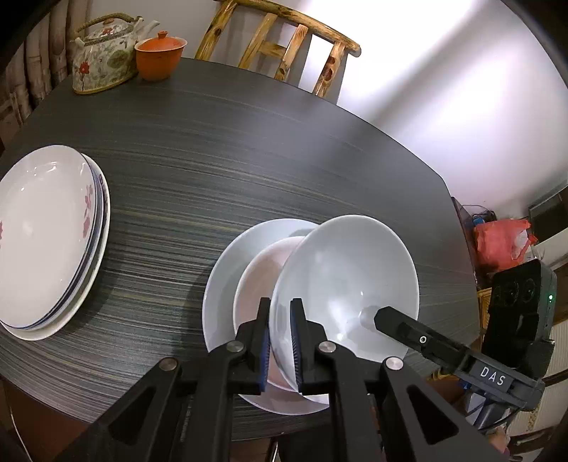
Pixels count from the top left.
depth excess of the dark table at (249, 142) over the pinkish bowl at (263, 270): 13.6 cm
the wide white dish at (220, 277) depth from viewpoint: 13.7 cm
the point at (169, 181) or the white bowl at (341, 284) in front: the white bowl at (341, 284)
